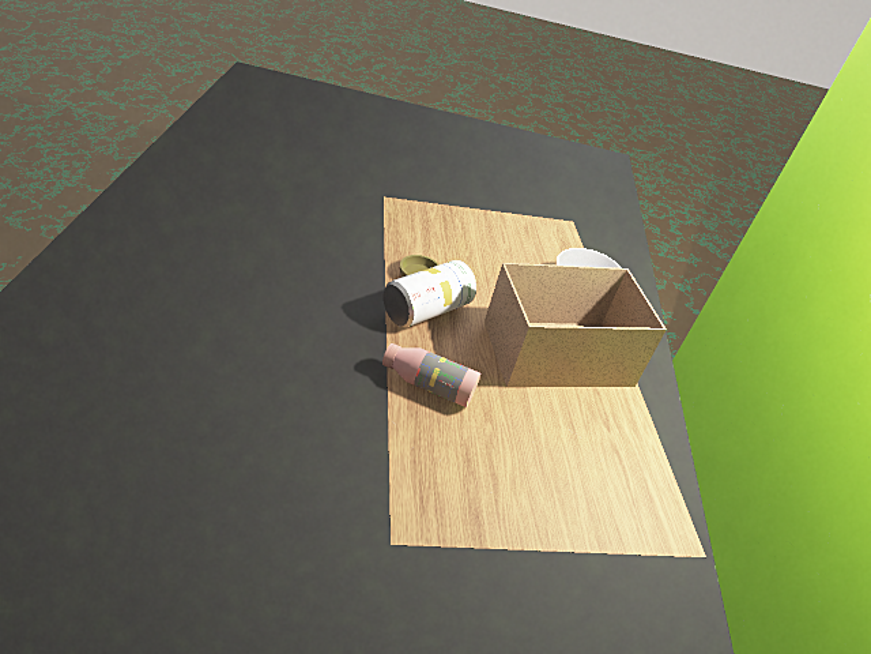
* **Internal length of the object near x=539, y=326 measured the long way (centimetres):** 18.3
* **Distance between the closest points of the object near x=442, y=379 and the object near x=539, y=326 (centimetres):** 4.5
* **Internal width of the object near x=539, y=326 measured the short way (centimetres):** 12.3
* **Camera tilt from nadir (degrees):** 50
